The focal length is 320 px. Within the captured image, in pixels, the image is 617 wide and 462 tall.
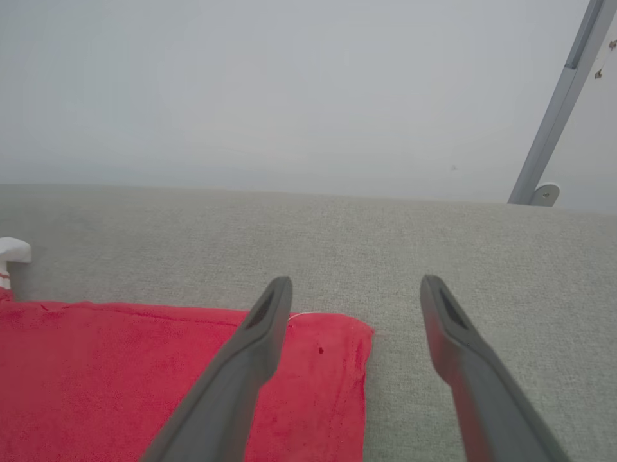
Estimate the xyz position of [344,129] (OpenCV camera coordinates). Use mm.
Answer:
(55, -155, 480)

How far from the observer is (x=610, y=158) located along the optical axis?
0.489 meters

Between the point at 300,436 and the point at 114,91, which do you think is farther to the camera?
the point at 114,91

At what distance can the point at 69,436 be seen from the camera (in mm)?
192

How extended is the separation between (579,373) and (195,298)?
0.926 ft

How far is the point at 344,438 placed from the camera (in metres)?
0.169

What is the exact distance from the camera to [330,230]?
31.0 cm

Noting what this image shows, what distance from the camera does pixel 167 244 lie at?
0.314 metres

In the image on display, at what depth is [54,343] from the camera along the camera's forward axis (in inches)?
9.31

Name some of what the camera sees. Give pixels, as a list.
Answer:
- slanted grey metal bar (554,110)

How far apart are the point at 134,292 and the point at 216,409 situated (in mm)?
241

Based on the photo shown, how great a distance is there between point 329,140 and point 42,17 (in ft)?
1.343

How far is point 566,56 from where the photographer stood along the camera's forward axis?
1.187 ft

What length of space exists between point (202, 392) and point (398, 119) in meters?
0.464

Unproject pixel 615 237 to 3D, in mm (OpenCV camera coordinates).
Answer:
(320, 7, 287)

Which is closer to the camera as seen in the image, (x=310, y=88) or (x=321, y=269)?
(x=321, y=269)

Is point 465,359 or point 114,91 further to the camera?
point 114,91

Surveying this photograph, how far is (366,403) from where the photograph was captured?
0.188m
